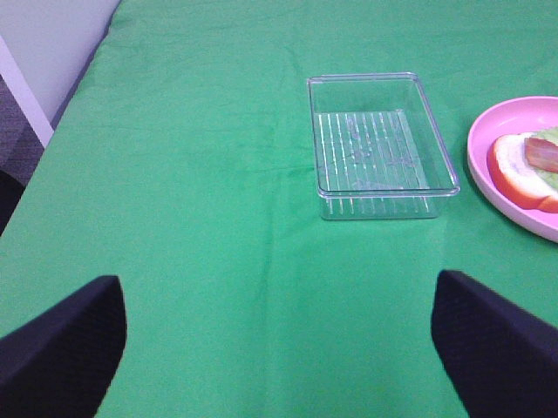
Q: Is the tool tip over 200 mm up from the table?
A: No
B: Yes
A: B
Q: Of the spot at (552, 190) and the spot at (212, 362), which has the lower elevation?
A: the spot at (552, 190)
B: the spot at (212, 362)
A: B
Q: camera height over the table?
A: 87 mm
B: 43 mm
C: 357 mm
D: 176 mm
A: C
